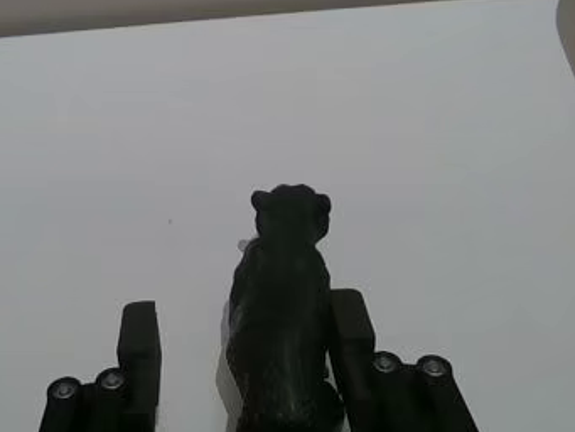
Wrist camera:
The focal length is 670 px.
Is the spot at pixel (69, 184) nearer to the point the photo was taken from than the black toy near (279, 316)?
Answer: Nope.
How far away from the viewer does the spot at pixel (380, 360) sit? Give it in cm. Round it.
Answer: 16 cm.
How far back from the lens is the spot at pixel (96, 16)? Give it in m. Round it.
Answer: 0.26 m.
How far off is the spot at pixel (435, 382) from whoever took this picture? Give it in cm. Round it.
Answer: 15 cm.
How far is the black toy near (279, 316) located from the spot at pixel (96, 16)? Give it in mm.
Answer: 161 mm.
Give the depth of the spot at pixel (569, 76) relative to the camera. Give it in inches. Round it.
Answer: 10 in.
